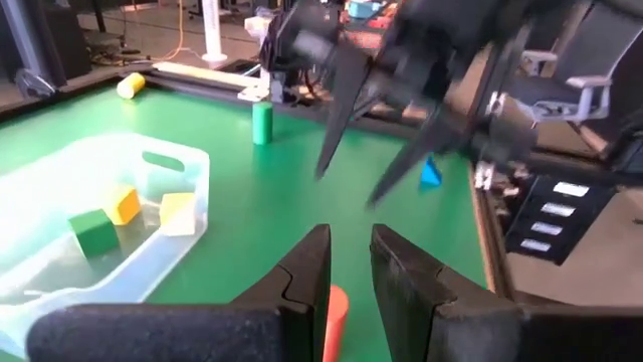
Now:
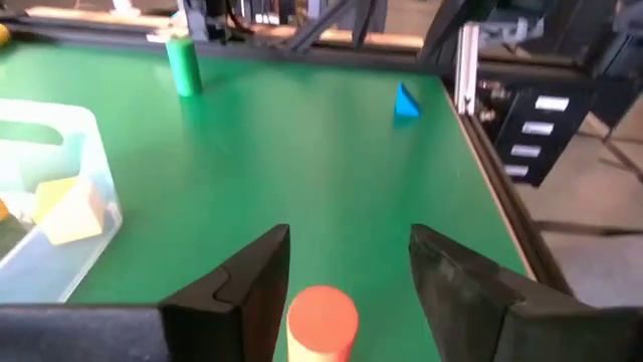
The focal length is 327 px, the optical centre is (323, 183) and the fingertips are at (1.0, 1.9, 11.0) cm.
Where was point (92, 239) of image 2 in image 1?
[188, 237]
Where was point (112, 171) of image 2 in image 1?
[209, 193]
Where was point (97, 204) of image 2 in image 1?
[196, 214]
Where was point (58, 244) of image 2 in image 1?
[170, 236]
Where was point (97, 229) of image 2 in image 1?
[192, 231]
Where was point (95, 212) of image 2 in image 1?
[194, 219]
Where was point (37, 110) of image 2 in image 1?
[173, 148]
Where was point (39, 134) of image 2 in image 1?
[169, 163]
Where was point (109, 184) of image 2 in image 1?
[205, 201]
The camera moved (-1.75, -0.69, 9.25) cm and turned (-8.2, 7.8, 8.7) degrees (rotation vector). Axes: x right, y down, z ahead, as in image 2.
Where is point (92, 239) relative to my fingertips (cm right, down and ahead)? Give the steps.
Match in image 1: (188, 237)
Lens distortion: small
With the camera's turn undone = (188, 237) rotated by (8.2, -7.8, -8.7) degrees = (143, 216)
Shift in x = 143 - 92 = 51 px
Pixels from centre = 143 - 323 = -180 px
Depth = (focal length * move right - pixels from centre * move ahead) / shift = (327 * (-1.75) - (-180) * 9.25) / 51 = (-572.25 - (-1665)) / 51 = 1092.75 / 51 = 21.4 cm
Right of the camera ≈ -15.3 cm
Down from the camera ≈ 3.7 cm
Offset = (right, down, depth) - fingertips = (-15.3, 3.7, 21.4) - (1.0, 1.9, 11.0) = (-16.3, 1.8, 10.4) cm
Would the fingertips close on that exact spot? no
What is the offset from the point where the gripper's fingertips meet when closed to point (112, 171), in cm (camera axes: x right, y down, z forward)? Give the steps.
Match in image 1: (209, 193)
Lens distortion: too large to triangulate
Depth by eye ≈ 27.9 cm
Right of the camera ≈ -18.3 cm
Down from the camera ≈ -1.1 cm
Offset = (right, down, depth) - fingertips = (-18.3, -1.1, 27.9) - (1.0, 1.9, 11.0) = (-19.3, -3.0, 16.9) cm
Would the fingertips close on that exact spot? no
